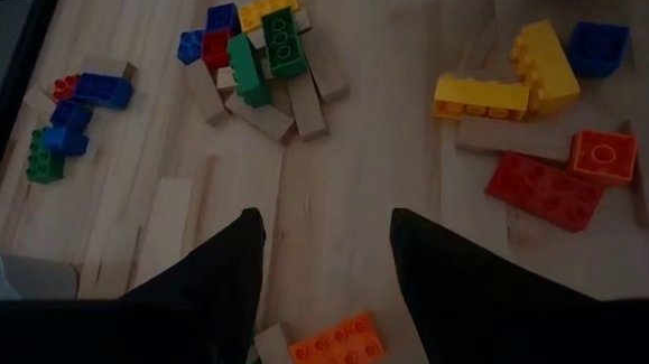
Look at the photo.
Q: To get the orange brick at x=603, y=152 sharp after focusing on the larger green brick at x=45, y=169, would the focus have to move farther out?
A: no
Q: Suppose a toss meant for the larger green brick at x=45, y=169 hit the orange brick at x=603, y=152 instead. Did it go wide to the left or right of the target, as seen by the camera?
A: right
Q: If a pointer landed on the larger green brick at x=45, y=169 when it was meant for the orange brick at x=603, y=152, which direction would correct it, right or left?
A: right
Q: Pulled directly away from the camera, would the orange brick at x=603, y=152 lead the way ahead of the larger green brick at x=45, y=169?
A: no
